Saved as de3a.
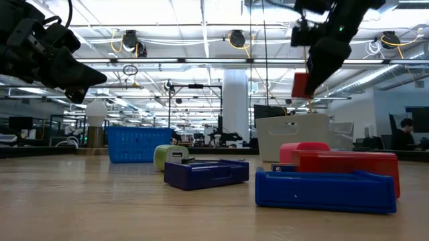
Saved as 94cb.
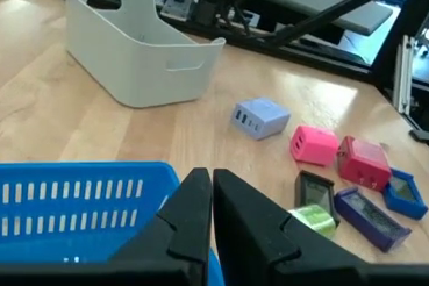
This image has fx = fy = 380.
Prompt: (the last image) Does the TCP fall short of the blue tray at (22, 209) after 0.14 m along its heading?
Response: No.

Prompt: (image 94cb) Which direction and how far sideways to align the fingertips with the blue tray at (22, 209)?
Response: Left: 0.108 m.

